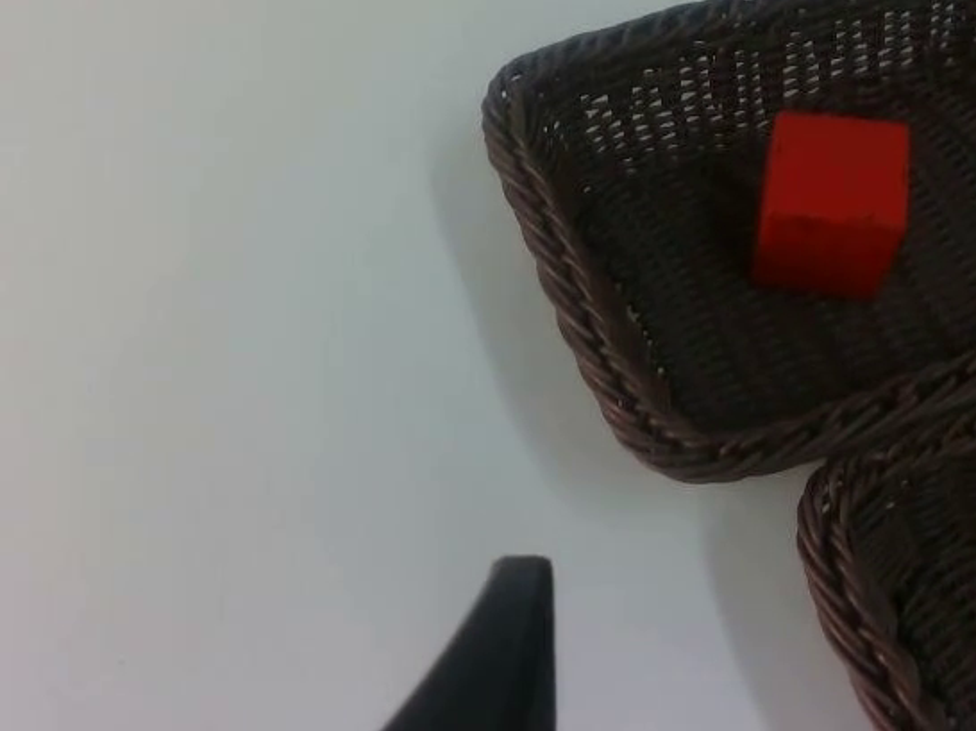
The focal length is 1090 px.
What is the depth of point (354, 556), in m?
0.40
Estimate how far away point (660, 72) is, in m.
0.44
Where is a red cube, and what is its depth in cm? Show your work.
Position in the image: (835, 184)
Opposite edges: (823, 294), (845, 119)
Size in the image = sqrt((845 - 823)**2 + (294 - 119)**2) = 176 px
Physical size ~ 6.8 cm
Distance = focal length * physical size / size in the image = 1090 * 6.8 / 176 = 42.1 cm
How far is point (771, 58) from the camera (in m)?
0.46
